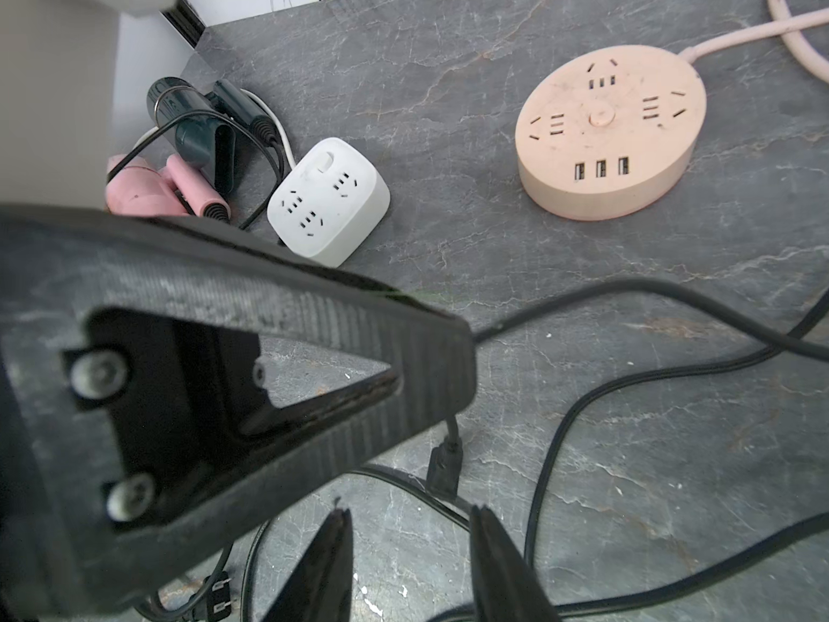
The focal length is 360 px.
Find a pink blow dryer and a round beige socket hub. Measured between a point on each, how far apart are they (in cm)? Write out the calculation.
Pink blow dryer: pixel (140, 191), depth ~ 37.9 cm
Round beige socket hub: pixel (612, 117), depth ~ 22.7 cm
Offset in the image plane ~ 41.3 cm
Depth offset = 37.9 - 22.7 = 15.2 cm
Total distance = sqrt(offset in the image plane**2 + depth offset**2) = sqrt(41.3**2 + 15.2**2) = 44.0 cm
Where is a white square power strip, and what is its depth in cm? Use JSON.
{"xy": [330, 202], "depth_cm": 30.4}
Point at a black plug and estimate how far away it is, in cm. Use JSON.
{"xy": [212, 609], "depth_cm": 25.0}
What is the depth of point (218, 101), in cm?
43.8
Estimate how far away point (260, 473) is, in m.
0.066
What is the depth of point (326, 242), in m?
0.293
